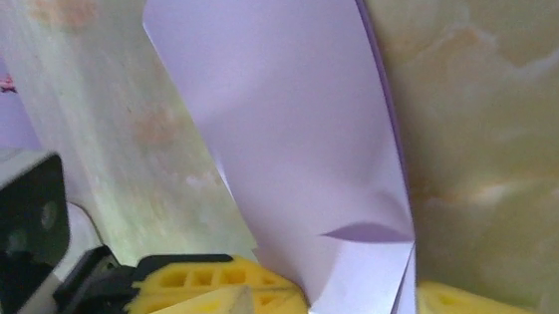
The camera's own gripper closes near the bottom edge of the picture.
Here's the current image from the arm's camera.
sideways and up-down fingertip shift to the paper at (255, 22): 2.2 centimetres to the left / 5.7 centimetres up
